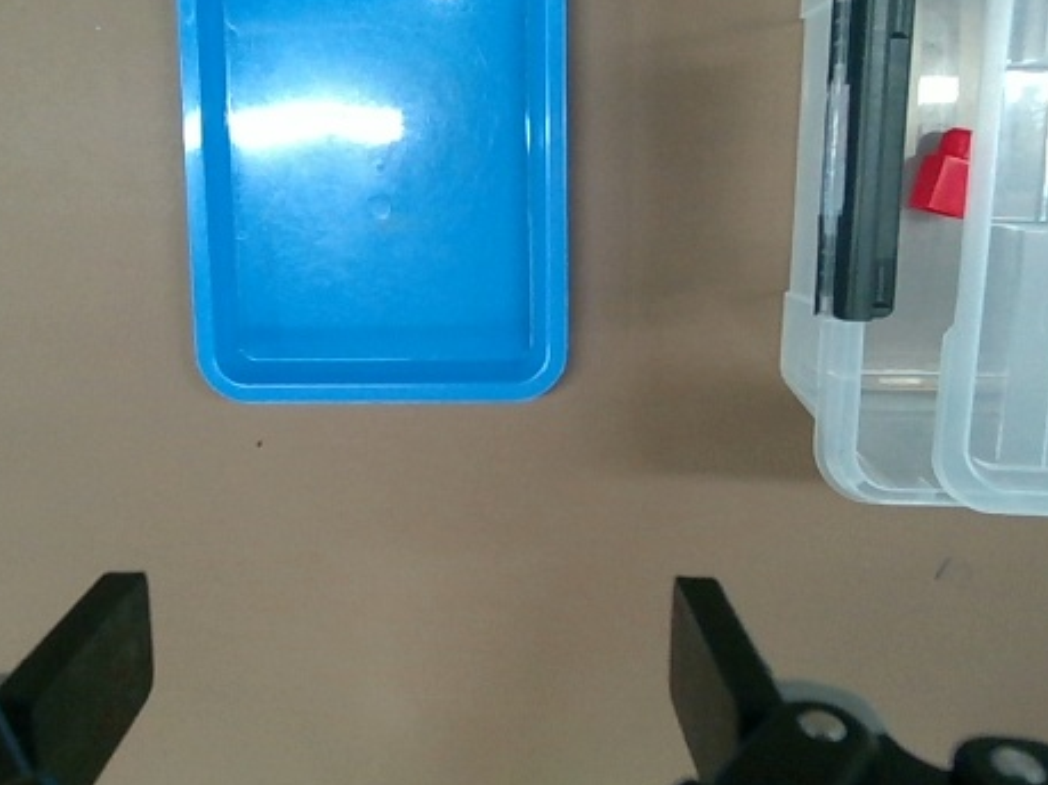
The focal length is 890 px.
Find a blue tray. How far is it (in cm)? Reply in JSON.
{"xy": [375, 163], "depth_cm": 63.5}
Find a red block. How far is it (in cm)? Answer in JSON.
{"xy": [941, 172], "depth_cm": 58.1}
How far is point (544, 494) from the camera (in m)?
0.663
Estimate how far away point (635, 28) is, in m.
0.616
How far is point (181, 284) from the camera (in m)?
0.654
